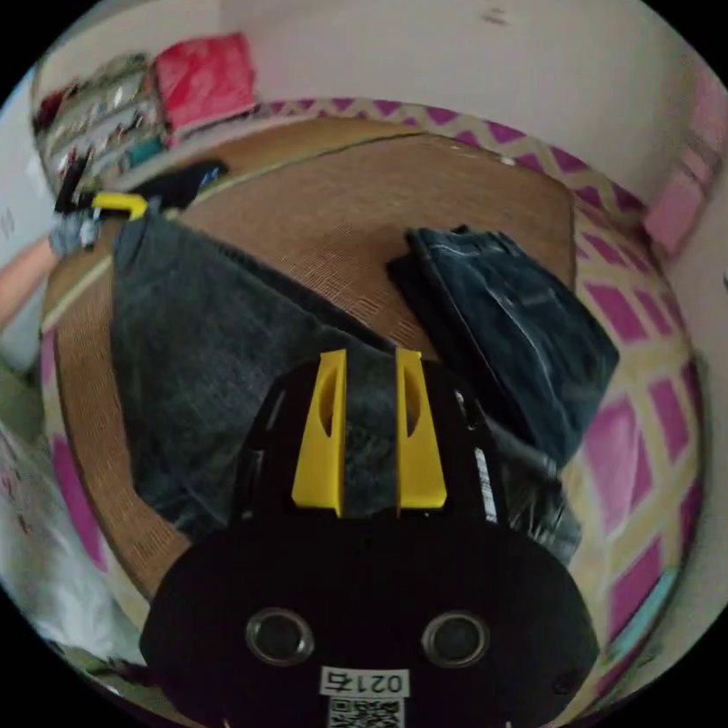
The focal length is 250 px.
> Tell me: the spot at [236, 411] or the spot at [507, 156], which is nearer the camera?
The spot at [236, 411] and the spot at [507, 156] differ in depth, and the closer of them is the spot at [236, 411].
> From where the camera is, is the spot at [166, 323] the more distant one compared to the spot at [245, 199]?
no
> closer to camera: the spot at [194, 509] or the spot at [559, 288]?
Of the spot at [559, 288] and the spot at [194, 509], the one nearer the lens is the spot at [194, 509].
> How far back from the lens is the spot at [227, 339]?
The spot at [227, 339] appears at a camera distance of 385 millimetres.
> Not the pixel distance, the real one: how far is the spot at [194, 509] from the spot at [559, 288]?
The spot at [559, 288] lies at a distance from the spot at [194, 509] of about 722 millimetres.
